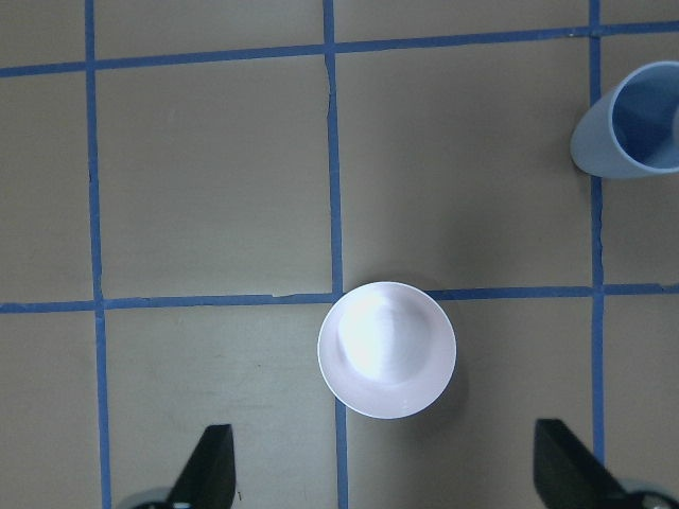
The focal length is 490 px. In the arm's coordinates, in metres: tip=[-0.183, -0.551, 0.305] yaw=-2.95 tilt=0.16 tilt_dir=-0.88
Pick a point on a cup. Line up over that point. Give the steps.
Cup: pixel (640, 135)
Spot straight below the gripper: (384, 326)
Error right in the image ≈ 0.221 m
Error up in the image ≈ 0.165 m
Image right, in the arm's axes = (cos(yaw), sin(yaw)) = (cos(-2.95), sin(-2.95)) = (-0.982, -0.190)
Image up, in the arm's axes = (-sin(yaw), cos(yaw)) = (0.190, -0.982)
Move = error right × image right + error up × image up = 0.221 × (-0.982, -0.190) + 0.165 × (0.190, -0.982) = (-0.186, -0.204) m
New position = tip + move = (-0.183, -0.551) + (-0.186, -0.204) = (-0.369, -0.755) m
Distance to move = √((-0.186)² + (-0.204)²) = 0.276 m
Lined up before the move (within 0.02 m)? 0.276 ≥ 0.02, so no
